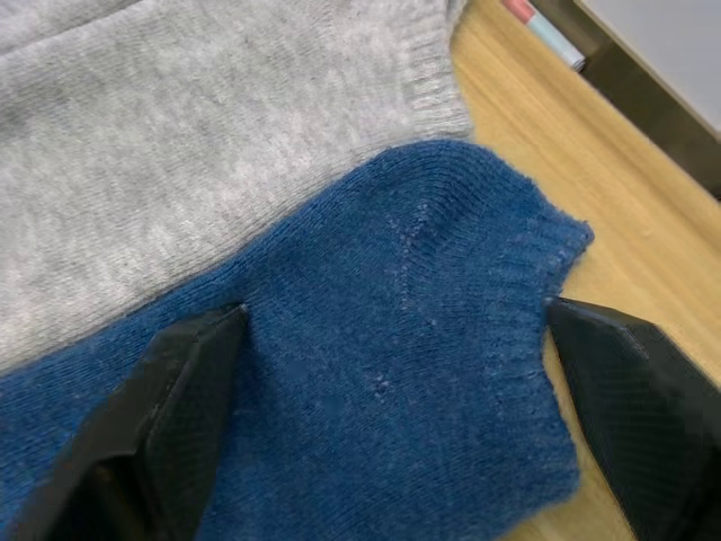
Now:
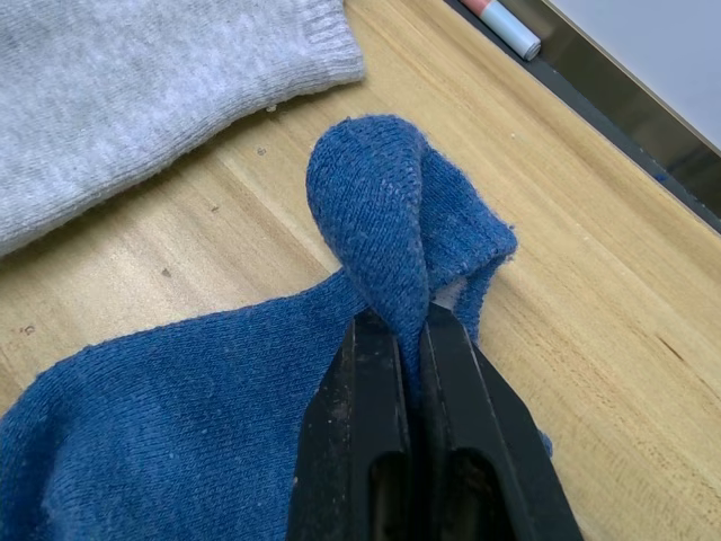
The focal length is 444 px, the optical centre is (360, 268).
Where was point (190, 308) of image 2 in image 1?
hidden
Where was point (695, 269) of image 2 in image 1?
out of view
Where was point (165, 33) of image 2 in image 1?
[238, 90]
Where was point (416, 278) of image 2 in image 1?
moved
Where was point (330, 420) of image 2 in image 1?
on the gripper
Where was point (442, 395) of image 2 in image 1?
on the gripper
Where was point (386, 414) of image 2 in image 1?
on the gripper
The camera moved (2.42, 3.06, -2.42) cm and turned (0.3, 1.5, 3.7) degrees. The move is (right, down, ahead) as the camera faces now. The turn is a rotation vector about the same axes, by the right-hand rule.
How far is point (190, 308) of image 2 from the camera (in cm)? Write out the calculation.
In image 1: hidden, so can't triangulate
Depth ≈ 12.0 cm
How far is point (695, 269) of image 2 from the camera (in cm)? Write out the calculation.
In image 1: out of view, so can't triangulate
Depth ≈ 14.5 cm
